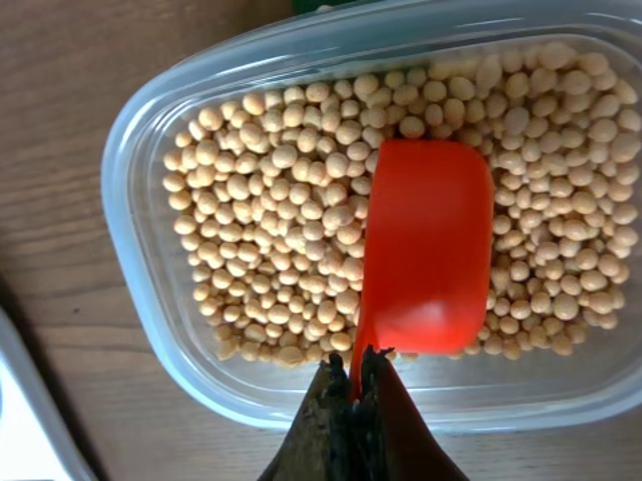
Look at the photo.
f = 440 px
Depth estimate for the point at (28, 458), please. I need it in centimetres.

25.8 centimetres, roughly.

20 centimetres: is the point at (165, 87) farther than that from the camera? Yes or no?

no

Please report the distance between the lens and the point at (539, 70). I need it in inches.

I'd say 4.3 inches.

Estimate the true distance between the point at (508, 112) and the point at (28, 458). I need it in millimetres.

About 308 millimetres.

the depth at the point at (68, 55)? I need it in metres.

It's about 0.189 metres away.

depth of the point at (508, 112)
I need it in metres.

Somewhere near 0.117 metres.

